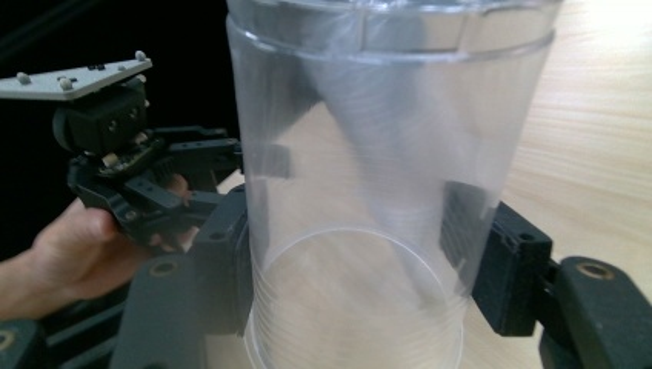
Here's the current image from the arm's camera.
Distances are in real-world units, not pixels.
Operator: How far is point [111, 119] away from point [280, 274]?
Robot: 19.8 centimeters
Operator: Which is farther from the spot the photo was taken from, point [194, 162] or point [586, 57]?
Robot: Point [586, 57]
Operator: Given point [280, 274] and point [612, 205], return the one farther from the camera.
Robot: Point [612, 205]
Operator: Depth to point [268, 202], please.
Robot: 6.4 centimeters
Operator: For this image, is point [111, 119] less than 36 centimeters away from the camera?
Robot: Yes
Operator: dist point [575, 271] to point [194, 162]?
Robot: 22.7 centimeters
